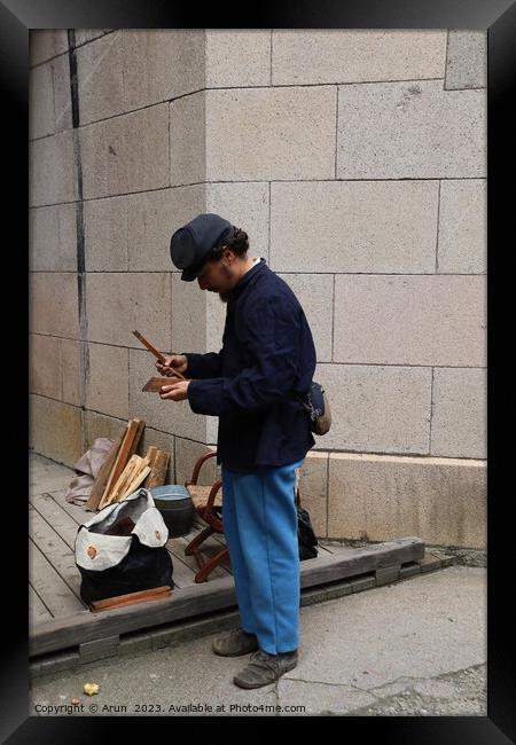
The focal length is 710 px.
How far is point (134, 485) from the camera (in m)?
5.453
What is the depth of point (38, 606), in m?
3.843
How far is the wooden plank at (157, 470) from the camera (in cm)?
551.2
